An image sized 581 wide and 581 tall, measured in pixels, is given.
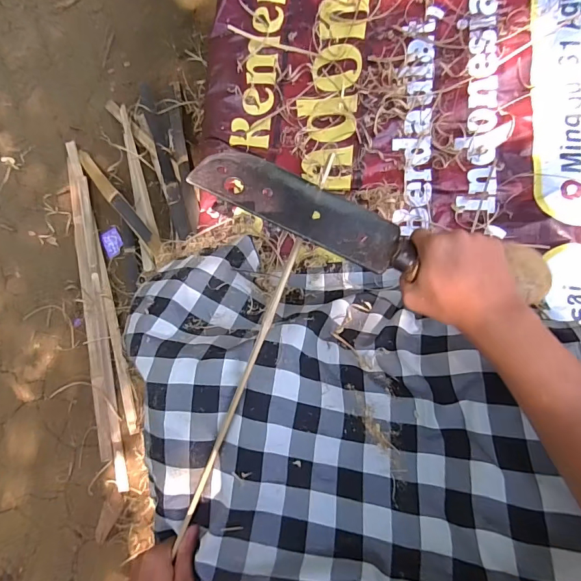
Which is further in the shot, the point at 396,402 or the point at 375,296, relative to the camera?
the point at 375,296

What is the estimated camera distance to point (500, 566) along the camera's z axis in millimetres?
346

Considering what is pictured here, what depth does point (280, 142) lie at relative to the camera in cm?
65.7

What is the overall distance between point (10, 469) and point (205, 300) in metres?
1.049

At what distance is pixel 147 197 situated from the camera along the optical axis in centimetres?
104.0

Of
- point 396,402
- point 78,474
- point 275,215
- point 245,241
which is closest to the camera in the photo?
point 275,215

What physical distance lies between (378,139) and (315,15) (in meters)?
0.250

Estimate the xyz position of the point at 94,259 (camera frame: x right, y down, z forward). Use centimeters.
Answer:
(-57.1, -9.0, 113.8)

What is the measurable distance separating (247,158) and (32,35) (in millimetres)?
1338

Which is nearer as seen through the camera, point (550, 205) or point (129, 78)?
point (550, 205)

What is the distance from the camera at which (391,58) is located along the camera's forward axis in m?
0.615

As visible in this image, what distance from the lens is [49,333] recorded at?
115.1 cm

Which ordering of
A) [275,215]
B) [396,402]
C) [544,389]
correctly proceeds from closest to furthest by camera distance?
[544,389] < [275,215] < [396,402]

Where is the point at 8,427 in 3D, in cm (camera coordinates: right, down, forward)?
(-83.0, 40.4, 114.9)

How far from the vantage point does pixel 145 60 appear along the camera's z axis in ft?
3.933

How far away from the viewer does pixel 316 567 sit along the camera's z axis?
1.263 feet

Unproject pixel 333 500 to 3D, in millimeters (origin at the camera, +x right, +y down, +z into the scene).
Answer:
(47, 230, 429)

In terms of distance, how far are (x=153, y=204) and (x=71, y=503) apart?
0.865 meters

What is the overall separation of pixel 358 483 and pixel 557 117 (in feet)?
1.934

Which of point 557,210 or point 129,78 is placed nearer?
point 557,210

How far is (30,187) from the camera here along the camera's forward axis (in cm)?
120.9

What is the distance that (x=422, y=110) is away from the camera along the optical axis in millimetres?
611

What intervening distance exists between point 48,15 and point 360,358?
1.517m
